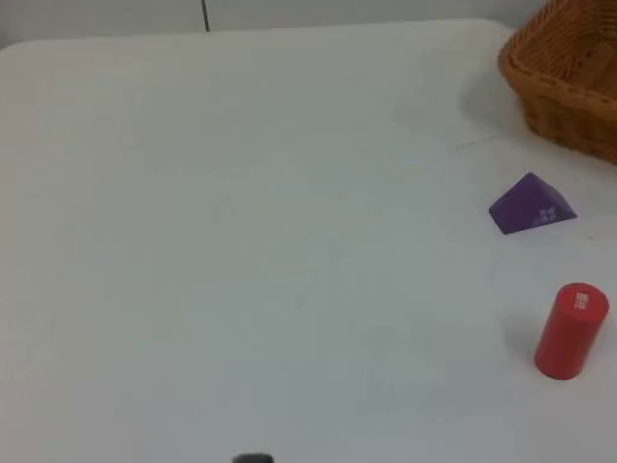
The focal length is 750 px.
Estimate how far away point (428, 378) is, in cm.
47.5
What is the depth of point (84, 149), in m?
0.645
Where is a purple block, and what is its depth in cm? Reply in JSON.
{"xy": [531, 203], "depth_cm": 57.1}
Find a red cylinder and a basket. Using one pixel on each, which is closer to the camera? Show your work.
Red cylinder: pixel (579, 309), depth ≈ 42.6 cm
Basket: pixel (590, 67), depth ≈ 67.7 cm
Depths: 42.6 < 67.7
Closer to the camera: red cylinder
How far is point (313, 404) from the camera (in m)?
0.464
